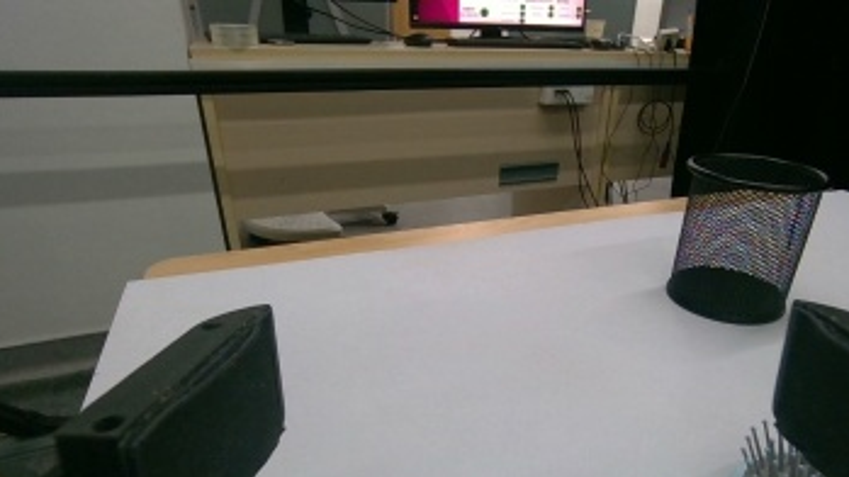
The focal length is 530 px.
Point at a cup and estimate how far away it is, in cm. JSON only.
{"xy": [757, 193], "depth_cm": 32.0}
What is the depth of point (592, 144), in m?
1.730
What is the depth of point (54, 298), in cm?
127.9
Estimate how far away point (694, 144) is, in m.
1.516
